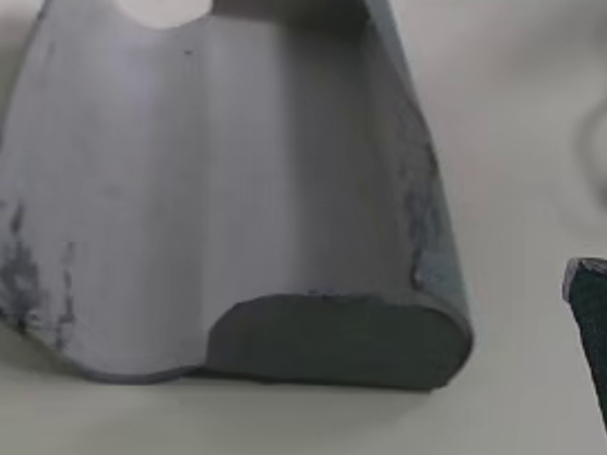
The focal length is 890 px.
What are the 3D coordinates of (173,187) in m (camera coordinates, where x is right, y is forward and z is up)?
(-0.036, 0.241, 0.011)

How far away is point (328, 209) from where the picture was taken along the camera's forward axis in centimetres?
24.1

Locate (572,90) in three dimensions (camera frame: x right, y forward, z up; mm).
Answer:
(85, 297, 44)

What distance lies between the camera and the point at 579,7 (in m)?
0.338

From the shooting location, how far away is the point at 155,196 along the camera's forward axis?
237 mm

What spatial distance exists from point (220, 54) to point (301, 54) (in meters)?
0.026

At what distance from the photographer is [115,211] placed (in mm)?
230

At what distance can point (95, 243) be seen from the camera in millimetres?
219

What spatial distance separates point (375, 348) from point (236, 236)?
5.4 cm

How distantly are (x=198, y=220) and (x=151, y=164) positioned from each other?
2.6cm

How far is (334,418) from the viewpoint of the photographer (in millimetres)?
194

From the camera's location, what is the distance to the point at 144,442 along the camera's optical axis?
0.596 feet

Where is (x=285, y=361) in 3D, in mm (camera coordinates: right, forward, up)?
(-4, 195, -29)

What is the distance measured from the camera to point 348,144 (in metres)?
0.261

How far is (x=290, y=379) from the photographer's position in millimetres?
199
